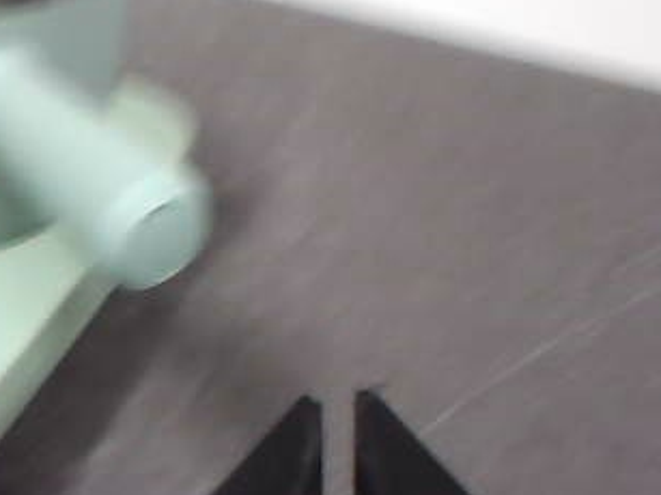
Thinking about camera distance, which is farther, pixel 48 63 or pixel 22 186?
pixel 48 63

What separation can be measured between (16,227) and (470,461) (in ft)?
0.573

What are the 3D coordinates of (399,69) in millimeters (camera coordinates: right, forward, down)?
(47, 649, -120)

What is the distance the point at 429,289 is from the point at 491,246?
57mm

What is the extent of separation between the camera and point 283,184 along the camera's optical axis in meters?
0.492

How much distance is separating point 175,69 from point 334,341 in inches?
10.28

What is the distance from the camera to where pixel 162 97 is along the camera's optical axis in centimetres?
55.0

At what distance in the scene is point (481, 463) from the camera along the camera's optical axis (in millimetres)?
348

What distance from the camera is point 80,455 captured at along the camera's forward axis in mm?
319

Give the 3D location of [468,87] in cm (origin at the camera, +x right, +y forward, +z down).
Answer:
(9.3, 64.7, -10.8)

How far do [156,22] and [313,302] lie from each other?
1.018 feet

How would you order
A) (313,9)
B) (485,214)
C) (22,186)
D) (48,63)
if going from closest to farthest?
(22,186)
(48,63)
(485,214)
(313,9)

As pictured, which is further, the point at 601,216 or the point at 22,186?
the point at 601,216

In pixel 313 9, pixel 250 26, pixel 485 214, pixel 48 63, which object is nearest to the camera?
pixel 48 63

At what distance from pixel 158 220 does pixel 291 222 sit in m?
0.229

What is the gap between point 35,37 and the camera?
0.279 metres

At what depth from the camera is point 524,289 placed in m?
0.448

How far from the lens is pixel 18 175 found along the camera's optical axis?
25.9 centimetres

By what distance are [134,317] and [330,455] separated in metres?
0.099

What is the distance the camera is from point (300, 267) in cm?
43.0

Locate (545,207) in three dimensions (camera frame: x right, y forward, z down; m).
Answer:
(0.115, 0.519, -0.021)

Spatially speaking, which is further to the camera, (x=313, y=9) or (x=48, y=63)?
(x=313, y=9)

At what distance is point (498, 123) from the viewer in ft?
1.980
